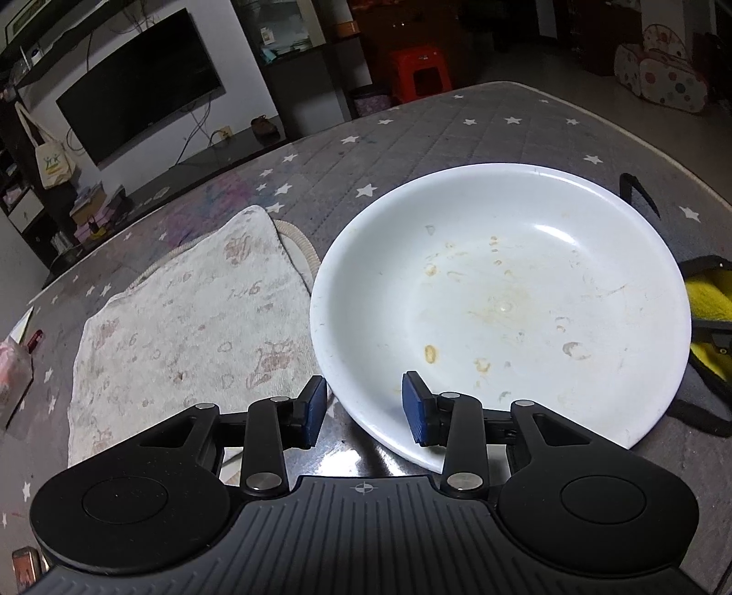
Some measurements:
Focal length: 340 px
Prompt: What is the Euclidean distance between pixel x=236, y=522 and pixel x=494, y=206?
A. 25.6 cm B. 46.4 cm
Response: A

Prompt: Pixel x=494, y=206 is how far from the camera?
A. 48.2 cm B. 12.3 cm C. 24.3 cm
Response: C

Prompt: distance from camera to pixel x=600, y=65?
A. 217.2 cm B. 119.8 cm
Response: A

